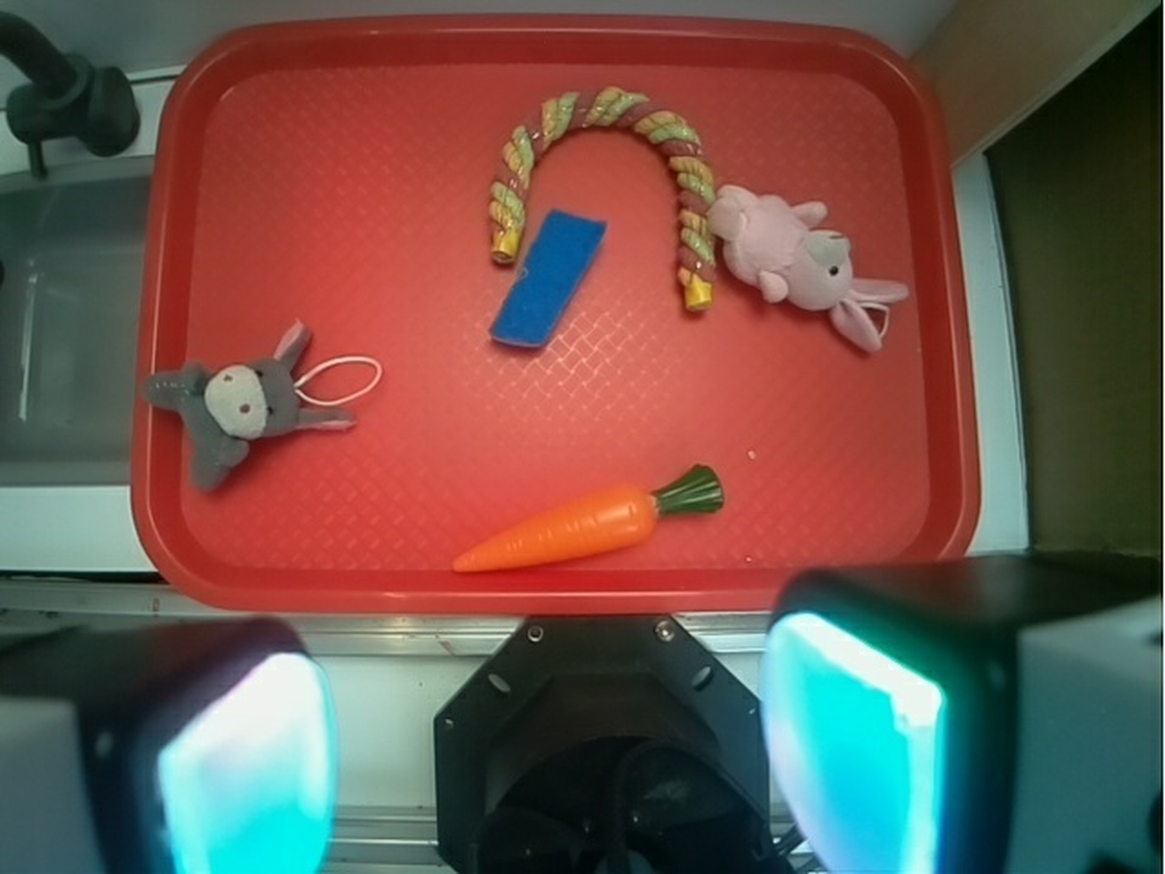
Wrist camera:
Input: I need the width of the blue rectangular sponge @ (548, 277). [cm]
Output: 2.7 centimeters
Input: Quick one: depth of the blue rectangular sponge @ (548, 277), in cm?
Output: 27.8 centimeters
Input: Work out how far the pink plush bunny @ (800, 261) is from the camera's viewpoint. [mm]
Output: 272 millimeters
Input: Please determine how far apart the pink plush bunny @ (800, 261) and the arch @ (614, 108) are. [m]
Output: 0.122 meters
